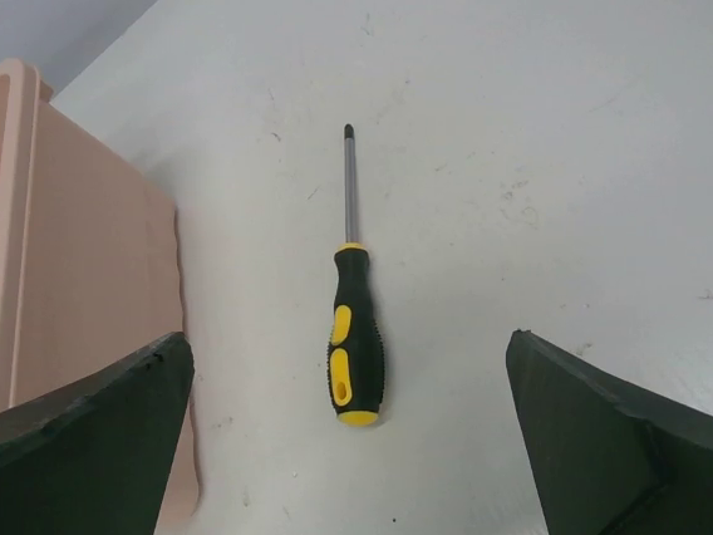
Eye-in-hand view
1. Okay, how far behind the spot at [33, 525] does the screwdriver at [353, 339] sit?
20.3 centimetres
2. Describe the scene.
A screwdriver with a black and yellow handle lies on a scuffed, pale surface. Part of a pinkish plastic container is at the left, and two dark gripper fingers reach in from the lower corners.
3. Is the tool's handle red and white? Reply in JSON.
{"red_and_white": false, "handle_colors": ["black", "yellow"]}
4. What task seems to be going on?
The gripper seems to be about to pick up the screwdriver.
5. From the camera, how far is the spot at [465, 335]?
27.7 centimetres
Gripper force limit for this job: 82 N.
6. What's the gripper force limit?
The gripper force limit is 82 N.
